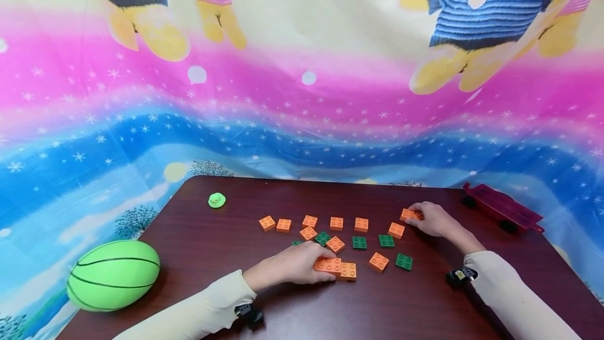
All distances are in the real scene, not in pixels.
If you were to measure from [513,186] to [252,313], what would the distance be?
793mm

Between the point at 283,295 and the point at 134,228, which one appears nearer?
the point at 283,295

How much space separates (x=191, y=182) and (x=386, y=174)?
0.63 m

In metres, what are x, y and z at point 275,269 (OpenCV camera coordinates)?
(-0.053, 0.189, 0.389)

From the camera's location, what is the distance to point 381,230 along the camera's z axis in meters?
0.57

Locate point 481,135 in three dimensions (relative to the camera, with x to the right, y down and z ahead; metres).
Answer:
(0.444, -0.097, 0.571)

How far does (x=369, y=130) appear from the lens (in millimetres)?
520

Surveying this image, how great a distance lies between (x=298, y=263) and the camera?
0.40 meters

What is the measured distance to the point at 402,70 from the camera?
1.333 feet

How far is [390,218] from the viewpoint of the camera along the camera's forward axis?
60.8cm

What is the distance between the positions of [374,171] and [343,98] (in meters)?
0.31

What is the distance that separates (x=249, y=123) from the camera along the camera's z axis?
0.59 m

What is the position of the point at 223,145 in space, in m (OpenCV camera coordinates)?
(-0.228, -0.076, 0.624)

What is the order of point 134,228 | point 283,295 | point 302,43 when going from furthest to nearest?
point 134,228, point 283,295, point 302,43

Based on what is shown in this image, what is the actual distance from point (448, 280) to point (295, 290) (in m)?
0.32

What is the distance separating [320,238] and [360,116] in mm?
327

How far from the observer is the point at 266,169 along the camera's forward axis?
0.69m

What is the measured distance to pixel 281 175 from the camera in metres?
0.70

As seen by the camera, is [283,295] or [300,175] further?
[300,175]

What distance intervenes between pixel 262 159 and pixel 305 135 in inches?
7.07

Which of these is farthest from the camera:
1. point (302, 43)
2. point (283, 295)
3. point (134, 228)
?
point (134, 228)

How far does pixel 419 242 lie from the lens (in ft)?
1.79
